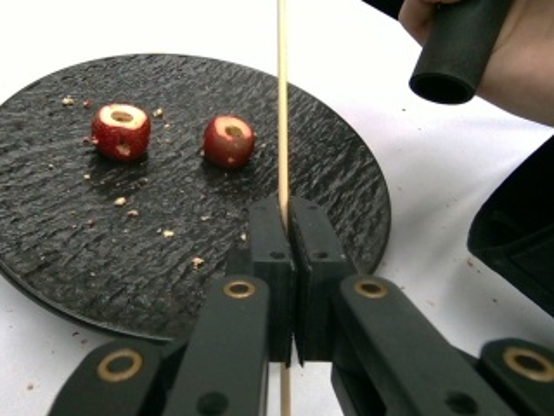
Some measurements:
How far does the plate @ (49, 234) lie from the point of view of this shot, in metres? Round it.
Approximately 0.15 metres.

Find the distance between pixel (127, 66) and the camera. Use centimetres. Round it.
Approximately 24 centimetres.

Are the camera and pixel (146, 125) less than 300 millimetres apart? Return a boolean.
True

